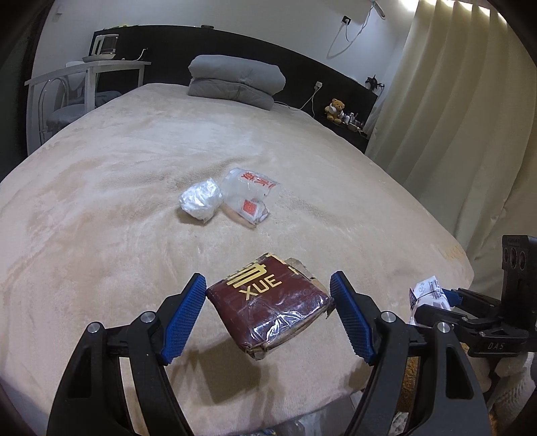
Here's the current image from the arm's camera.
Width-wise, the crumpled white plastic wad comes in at 0.055 meters.
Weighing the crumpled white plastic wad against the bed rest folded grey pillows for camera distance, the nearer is the crumpled white plastic wad.
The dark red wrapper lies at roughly 0.095 meters from the camera.
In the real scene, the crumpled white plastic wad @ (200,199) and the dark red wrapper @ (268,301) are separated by 0.200 meters, point to point.
